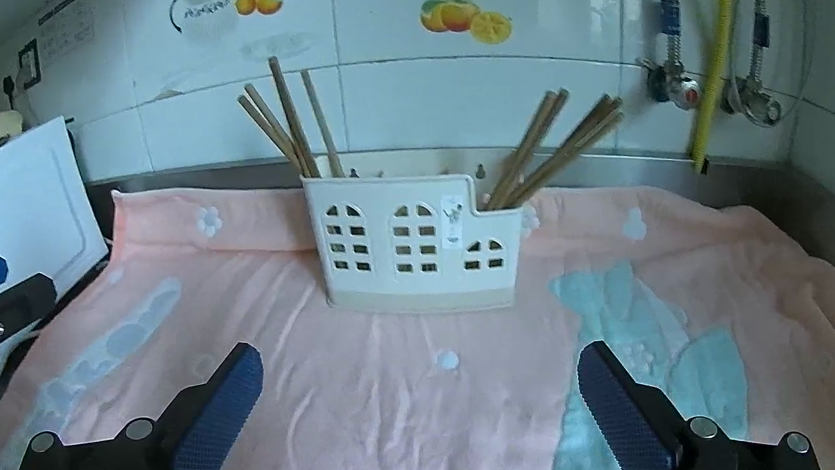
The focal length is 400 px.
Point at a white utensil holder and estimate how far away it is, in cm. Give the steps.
Pixel: (398, 243)
Opposite edges: (317, 246), (520, 241)
Size in the image = sqrt((520 - 317)^2 + (246 - 241)^2) = 203 px
True size: about 18.7 cm
Depth = focal length * true size / size in the image = 400 * 18.7 / 203 = 36.8 cm
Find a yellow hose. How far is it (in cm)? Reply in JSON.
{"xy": [699, 138], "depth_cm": 40.0}
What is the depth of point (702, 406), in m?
0.241
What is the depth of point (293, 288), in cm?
42.7
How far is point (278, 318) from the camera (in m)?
0.385
